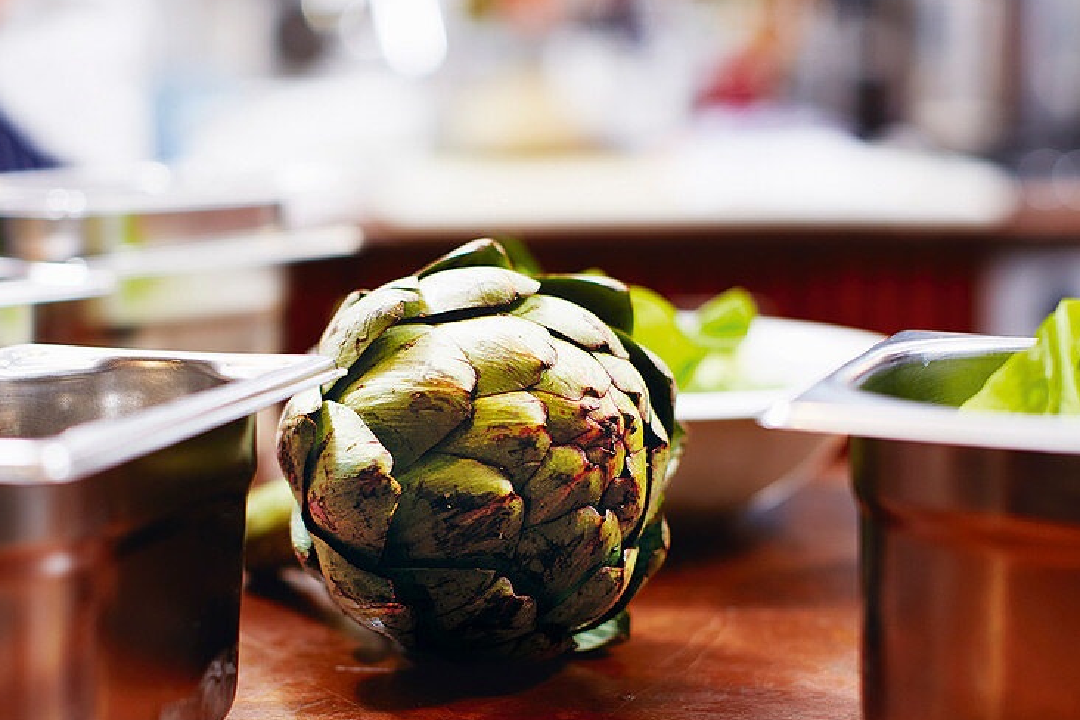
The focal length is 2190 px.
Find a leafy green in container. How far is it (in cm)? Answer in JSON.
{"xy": [695, 337], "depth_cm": 74.6}
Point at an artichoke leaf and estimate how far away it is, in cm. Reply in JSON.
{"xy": [351, 483], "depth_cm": 54.9}
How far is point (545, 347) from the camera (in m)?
0.57
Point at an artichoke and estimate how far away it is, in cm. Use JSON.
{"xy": [483, 461], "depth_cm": 55.9}
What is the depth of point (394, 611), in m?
0.57
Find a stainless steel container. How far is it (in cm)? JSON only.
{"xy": [151, 248], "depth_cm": 79.9}
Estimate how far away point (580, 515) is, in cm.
56.8
